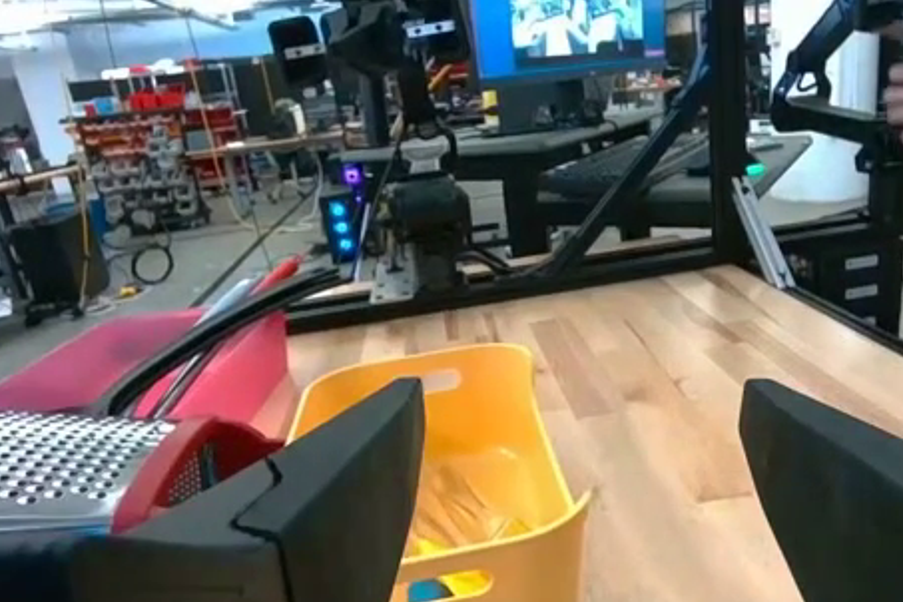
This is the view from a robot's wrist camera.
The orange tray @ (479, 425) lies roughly 343 mm from the fingertips.
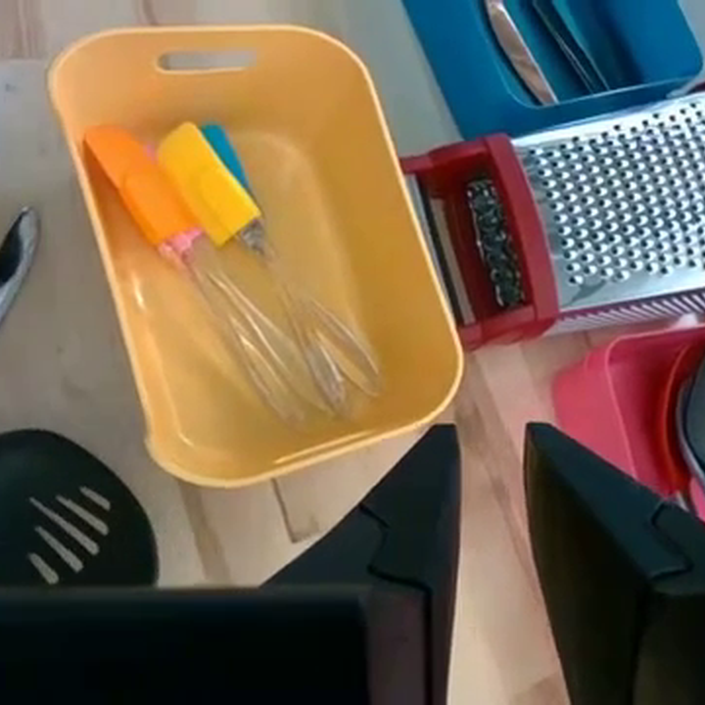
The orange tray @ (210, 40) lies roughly 274 mm from the fingertips.
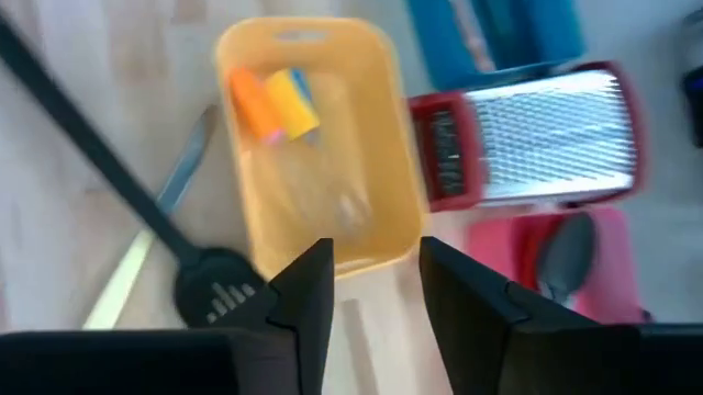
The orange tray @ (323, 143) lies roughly 258 mm from the fingertips.
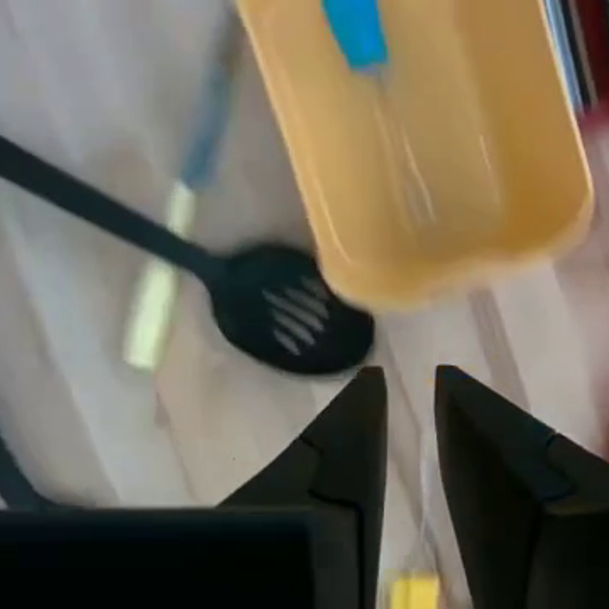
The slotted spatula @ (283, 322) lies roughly 232 mm from the fingertips.
